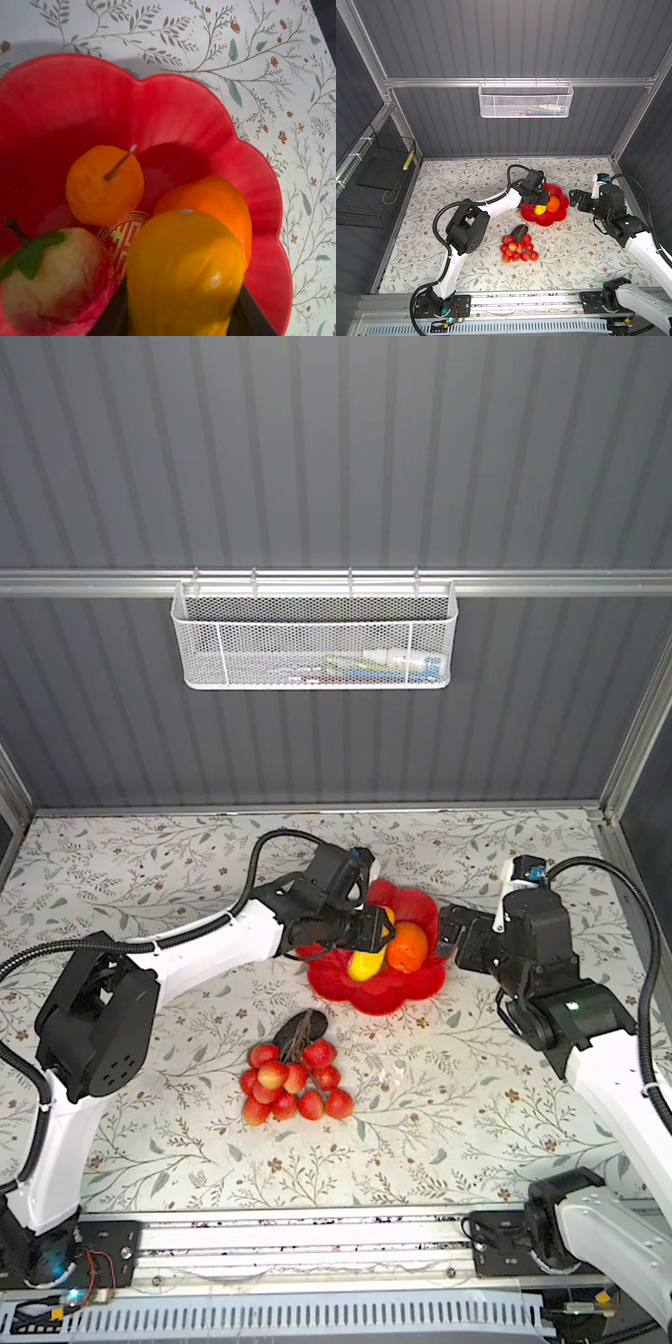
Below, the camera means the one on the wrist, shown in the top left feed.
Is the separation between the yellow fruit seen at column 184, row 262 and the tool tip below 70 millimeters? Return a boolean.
True

